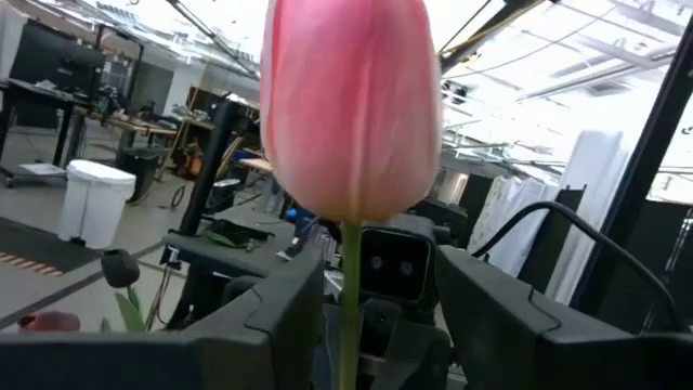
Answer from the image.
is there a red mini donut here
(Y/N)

N

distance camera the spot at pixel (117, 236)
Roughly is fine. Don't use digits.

three hundred one centimetres

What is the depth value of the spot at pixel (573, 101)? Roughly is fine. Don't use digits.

four hundred four centimetres

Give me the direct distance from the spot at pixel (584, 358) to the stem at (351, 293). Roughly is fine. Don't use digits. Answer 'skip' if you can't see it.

six centimetres

